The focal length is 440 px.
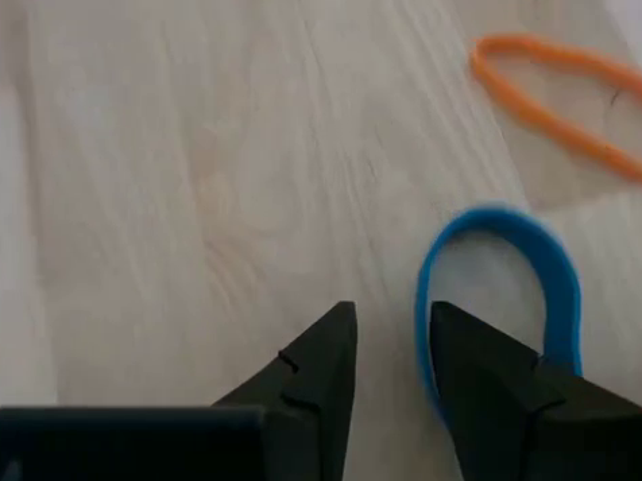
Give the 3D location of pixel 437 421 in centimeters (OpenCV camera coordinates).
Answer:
(3.0, 4.6, 10.8)

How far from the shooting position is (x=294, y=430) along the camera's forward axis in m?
0.04

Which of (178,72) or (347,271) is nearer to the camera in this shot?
(347,271)

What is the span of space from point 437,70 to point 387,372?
0.09 meters

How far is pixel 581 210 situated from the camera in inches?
4.62

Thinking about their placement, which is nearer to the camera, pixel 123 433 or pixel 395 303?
pixel 123 433

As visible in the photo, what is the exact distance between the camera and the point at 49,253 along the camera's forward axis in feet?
0.43

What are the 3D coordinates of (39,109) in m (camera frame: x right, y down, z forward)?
(-0.090, -0.042, 0.146)

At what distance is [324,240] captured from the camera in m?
0.12

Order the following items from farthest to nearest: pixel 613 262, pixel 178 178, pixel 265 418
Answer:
pixel 178 178 → pixel 613 262 → pixel 265 418

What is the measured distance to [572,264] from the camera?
114 millimetres

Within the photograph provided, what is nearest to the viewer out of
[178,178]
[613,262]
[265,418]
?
[265,418]

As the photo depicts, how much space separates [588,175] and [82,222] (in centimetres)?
14.9

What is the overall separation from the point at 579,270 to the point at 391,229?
52 mm

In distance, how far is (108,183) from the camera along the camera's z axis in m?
0.14

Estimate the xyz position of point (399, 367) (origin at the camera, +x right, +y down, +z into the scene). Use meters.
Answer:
(0.021, 0.033, 0.113)

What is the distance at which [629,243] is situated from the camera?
4.47 inches

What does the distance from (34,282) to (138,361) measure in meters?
0.04

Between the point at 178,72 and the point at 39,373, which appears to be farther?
the point at 178,72

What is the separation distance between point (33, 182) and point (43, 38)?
0.174 feet

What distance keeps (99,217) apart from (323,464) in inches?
4.15

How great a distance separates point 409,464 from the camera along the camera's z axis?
0.11 metres

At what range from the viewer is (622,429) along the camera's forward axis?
0.131 ft
